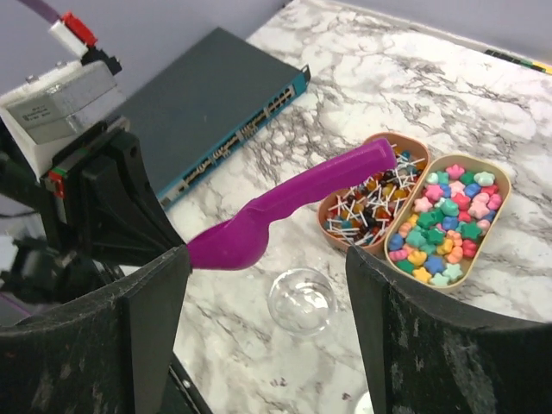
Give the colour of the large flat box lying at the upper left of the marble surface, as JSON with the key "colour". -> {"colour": "dark grey"}
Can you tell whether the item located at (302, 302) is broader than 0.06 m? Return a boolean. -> True
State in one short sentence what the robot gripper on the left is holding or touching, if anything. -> The gripper on the left is holding a purple scoop-like object with a long handle.
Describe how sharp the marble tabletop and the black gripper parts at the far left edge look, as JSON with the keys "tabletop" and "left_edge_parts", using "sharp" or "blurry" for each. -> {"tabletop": "sharp", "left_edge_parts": "blurry"}
